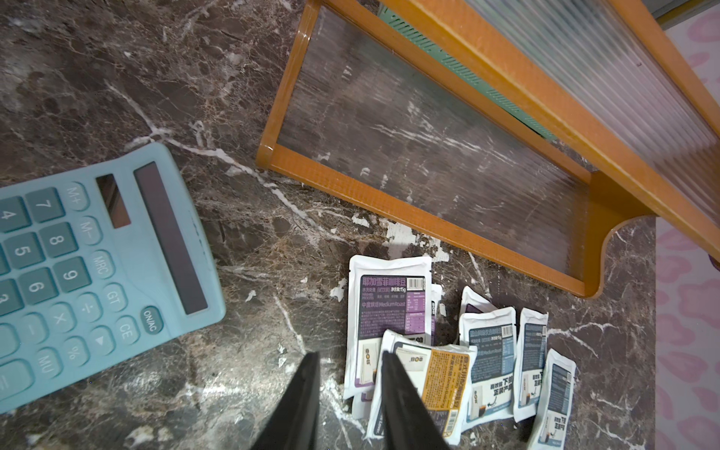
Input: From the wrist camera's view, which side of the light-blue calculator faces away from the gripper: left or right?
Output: Left.
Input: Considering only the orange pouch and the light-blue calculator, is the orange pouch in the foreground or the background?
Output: The background.
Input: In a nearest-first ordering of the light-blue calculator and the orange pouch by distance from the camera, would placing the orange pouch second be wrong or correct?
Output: Correct.
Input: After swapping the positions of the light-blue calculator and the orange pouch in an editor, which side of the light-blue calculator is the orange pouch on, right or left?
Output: Left.
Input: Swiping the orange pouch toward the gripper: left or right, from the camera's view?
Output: Left.
